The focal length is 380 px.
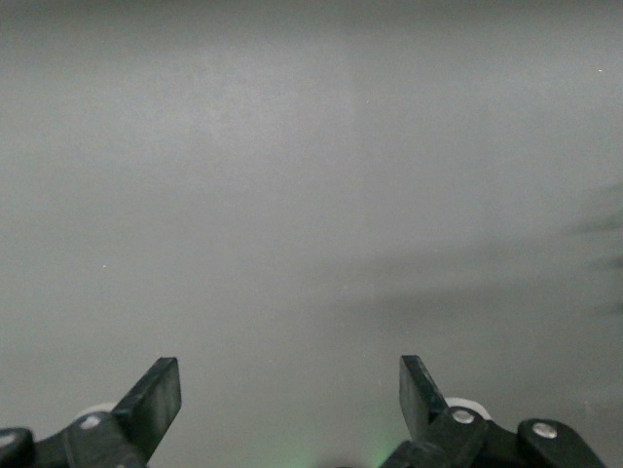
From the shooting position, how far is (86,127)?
1.906 feet

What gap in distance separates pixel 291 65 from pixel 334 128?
11.1 cm

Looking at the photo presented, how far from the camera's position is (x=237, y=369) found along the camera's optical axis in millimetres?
653

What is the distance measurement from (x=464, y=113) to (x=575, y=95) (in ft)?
0.550

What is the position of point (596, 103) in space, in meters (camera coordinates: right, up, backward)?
(0.426, 0.203, -0.566)

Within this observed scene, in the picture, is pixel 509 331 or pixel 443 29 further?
pixel 509 331

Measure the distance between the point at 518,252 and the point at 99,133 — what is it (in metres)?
0.691

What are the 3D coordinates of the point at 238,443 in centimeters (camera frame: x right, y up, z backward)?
(-13.9, -37.2, -68.0)

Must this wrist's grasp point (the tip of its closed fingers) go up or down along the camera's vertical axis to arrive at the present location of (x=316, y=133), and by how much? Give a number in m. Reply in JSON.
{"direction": "up", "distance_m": 0.223}

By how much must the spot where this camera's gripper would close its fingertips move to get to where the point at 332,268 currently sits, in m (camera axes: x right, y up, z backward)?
(0.040, 0.013, -0.453)

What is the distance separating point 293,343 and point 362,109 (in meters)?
0.396

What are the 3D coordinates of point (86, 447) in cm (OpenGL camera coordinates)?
(-5.8, -5.3, -9.4)

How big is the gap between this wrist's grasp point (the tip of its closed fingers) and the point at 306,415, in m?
0.563

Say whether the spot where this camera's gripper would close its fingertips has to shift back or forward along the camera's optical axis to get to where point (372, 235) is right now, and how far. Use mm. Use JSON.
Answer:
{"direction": "forward", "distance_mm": 443}

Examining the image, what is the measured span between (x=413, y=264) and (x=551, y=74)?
1.151ft

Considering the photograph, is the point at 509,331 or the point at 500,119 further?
the point at 509,331

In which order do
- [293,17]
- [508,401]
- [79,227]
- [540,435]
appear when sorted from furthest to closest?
[508,401], [79,227], [293,17], [540,435]

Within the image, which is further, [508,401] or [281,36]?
[508,401]

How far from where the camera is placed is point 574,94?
1.848 ft

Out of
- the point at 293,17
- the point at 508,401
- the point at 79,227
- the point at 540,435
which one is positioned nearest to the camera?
the point at 540,435

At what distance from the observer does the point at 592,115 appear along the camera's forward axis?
1.866 ft

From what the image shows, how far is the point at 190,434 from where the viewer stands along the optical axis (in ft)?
2.225

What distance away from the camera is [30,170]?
0.594 meters

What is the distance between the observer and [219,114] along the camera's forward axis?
22.65 inches

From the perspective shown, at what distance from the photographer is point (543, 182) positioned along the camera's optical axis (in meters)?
0.588

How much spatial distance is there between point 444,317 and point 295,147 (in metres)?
0.371

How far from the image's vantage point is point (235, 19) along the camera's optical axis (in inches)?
21.67
